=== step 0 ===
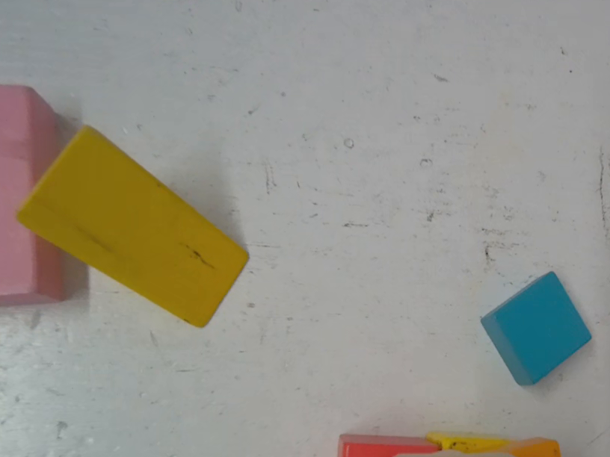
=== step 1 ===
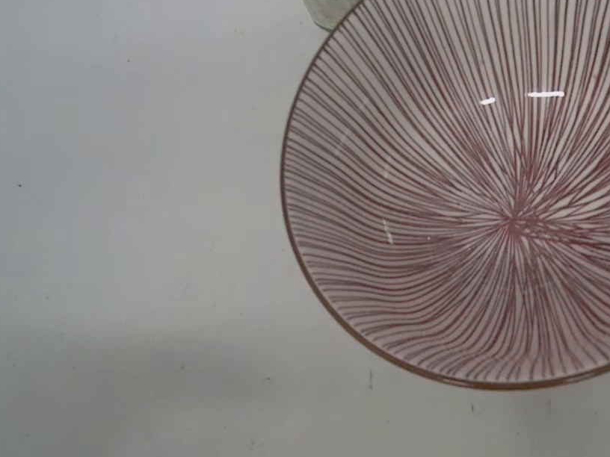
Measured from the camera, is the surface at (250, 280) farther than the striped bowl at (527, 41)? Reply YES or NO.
YES
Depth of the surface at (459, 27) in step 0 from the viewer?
21.9 cm
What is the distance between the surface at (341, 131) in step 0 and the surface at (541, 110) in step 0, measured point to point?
8.6 cm
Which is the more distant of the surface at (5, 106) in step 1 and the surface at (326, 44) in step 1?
the surface at (5, 106) in step 1
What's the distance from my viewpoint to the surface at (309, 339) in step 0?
18.0 cm
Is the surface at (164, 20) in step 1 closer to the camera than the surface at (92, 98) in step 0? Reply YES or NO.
NO
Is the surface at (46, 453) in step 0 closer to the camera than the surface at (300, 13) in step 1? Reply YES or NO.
YES
